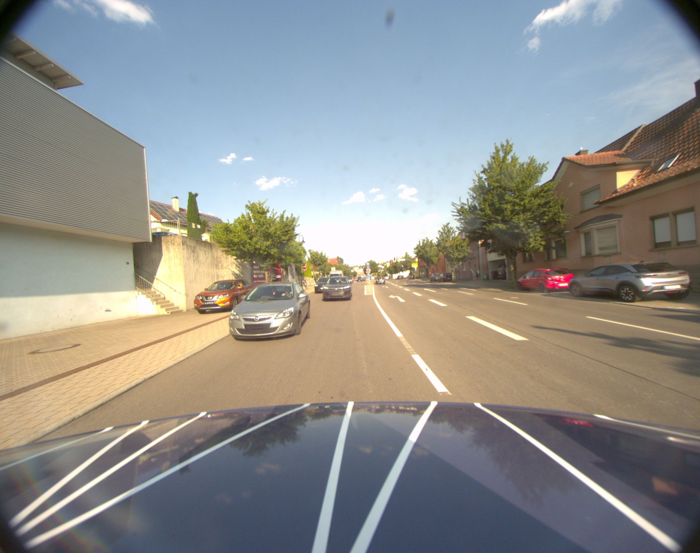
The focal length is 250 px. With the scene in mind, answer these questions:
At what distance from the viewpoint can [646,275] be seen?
30.7 feet

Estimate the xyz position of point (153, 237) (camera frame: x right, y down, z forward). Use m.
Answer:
(-11.41, -2.41, 14.20)

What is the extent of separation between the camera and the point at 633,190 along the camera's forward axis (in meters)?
12.2

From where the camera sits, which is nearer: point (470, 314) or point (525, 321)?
point (525, 321)

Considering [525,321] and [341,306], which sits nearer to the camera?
[525,321]

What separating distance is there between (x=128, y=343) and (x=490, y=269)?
34.1m

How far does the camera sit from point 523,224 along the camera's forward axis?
639 inches

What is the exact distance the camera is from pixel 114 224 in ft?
37.1

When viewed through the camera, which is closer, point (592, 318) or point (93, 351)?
point (93, 351)

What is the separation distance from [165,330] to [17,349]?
11.6ft

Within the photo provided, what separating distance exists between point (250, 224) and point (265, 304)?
1146cm

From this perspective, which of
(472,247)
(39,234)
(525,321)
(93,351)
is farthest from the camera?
(472,247)

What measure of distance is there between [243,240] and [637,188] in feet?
67.4

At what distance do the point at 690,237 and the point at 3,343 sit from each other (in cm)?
2643

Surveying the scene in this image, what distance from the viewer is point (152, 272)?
1420 centimetres

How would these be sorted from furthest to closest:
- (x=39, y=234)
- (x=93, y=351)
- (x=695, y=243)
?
(x=695, y=243)
(x=39, y=234)
(x=93, y=351)

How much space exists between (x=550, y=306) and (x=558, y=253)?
35.3 ft

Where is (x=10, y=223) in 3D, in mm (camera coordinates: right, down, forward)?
(-11224, -1845, 8083)

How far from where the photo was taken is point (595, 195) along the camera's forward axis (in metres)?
14.9

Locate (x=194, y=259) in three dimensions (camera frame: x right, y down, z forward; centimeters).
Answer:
(-973, -121, 1525)

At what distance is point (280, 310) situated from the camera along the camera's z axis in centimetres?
638

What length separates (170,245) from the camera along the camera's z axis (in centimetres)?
1415

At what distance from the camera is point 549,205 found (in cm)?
1511
